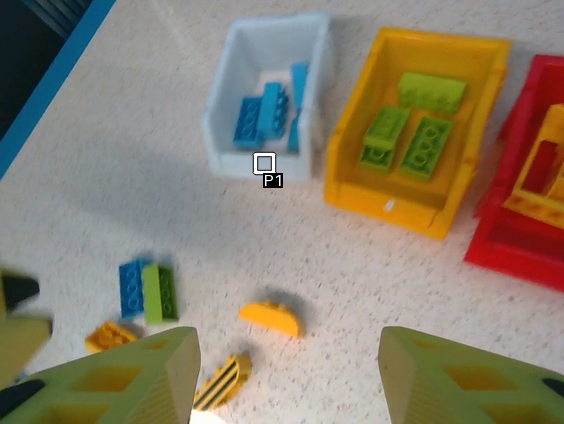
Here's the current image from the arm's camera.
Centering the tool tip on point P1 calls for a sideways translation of 23 millimeters to the left.
